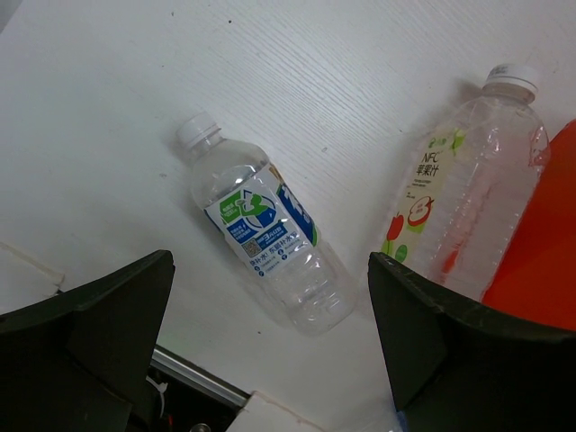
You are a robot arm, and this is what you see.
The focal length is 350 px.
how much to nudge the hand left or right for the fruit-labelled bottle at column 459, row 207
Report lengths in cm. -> Probably 13.9 cm right.
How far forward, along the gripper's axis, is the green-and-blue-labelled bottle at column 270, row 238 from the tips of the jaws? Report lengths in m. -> Estimated 0.071 m.
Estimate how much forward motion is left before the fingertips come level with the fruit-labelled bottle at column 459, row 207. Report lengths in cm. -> 9.4 cm ahead.
